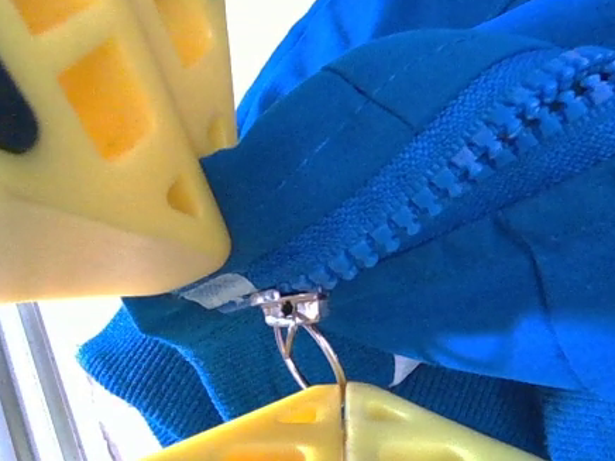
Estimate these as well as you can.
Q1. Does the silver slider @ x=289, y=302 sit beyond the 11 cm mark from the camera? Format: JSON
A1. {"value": false}

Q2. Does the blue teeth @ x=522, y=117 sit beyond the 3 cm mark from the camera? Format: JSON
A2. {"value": true}

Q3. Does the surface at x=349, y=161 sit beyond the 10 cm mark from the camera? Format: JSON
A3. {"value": false}

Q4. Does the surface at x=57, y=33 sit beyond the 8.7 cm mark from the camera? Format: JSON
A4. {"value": false}

